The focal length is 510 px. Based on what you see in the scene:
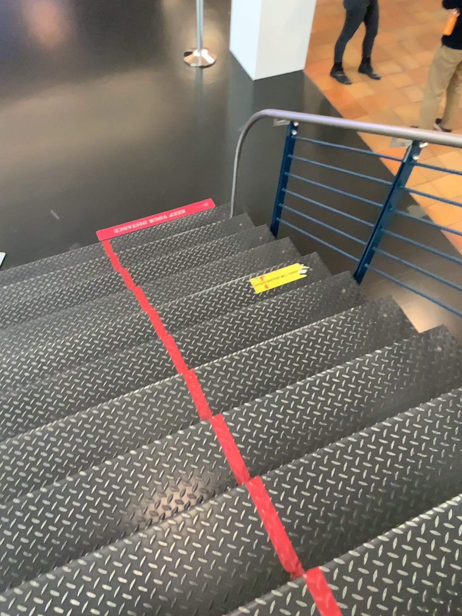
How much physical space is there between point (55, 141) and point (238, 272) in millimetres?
2640

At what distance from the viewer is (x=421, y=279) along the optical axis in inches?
154

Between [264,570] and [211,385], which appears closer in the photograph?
[264,570]

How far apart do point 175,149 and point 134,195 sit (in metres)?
0.68

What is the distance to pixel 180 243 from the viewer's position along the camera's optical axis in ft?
11.7

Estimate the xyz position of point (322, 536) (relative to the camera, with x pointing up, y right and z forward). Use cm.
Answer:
(-67, 27, 146)

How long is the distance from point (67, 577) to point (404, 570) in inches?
36.0

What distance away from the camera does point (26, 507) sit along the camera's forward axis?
1658 millimetres

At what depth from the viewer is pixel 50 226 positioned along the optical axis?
409 cm

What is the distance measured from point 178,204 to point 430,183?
2184 millimetres

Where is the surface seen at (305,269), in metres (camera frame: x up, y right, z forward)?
(0.18, 0.43, 2.89)

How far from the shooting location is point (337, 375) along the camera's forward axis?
199cm

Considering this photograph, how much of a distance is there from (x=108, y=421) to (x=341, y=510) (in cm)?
95

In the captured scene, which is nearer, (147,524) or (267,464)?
(147,524)

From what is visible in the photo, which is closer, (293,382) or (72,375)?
(293,382)

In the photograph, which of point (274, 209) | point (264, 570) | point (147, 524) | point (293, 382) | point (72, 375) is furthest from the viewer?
point (274, 209)

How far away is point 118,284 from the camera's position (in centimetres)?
314

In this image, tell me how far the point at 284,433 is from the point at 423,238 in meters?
2.83

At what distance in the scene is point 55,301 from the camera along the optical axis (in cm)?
308

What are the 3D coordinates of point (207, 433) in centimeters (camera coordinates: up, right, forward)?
(-47, -8, 183)

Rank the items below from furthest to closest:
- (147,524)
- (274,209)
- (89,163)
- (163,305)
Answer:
(89,163) → (274,209) → (163,305) → (147,524)

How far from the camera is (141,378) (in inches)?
87.9

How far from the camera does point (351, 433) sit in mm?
1699
